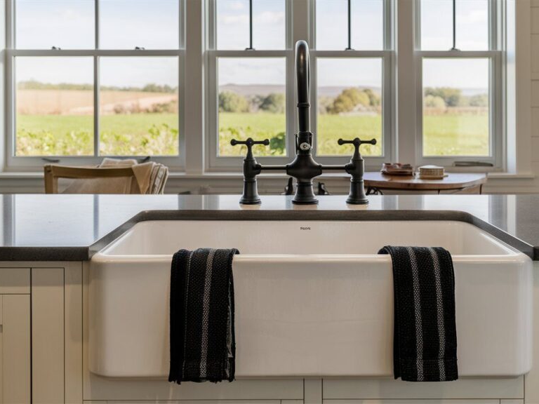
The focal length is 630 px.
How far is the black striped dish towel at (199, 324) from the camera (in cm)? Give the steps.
Edge pixels: (205, 248), (200, 382)
Actual size ~ 19.2 cm
Size in pixels = sqrt((205 - 200)**2 + (382 - 248)**2) = 134 px
Distance = focal length * actual size / size in pixels = 630 * 19.2 / 134 = 90.3 cm
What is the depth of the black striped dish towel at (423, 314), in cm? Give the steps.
Edge pixels: (415, 246), (421, 382)
Actual size ~ 19.5 cm
Size in pixels = sqrt((421 - 415)**2 + (382 - 246)**2) = 136 px
Distance = focal length * actual size / size in pixels = 630 * 19.5 / 136 = 90.3 cm
